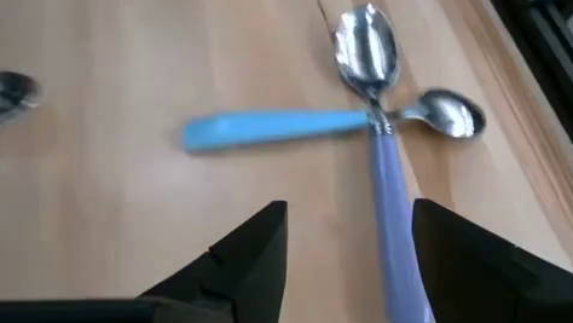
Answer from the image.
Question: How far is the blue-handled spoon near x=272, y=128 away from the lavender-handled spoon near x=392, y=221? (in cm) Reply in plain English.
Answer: Around 6.8 centimeters.

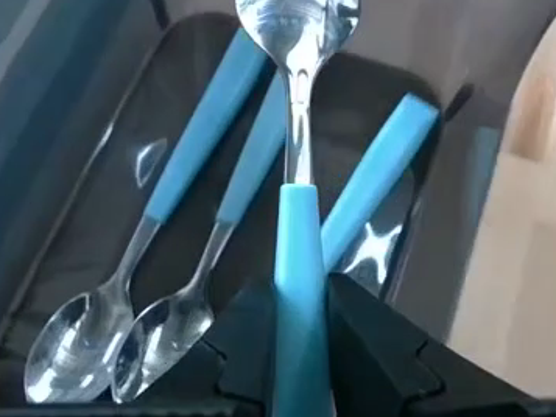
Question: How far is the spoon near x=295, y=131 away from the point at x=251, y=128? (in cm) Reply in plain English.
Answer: Around 8.3 centimeters.

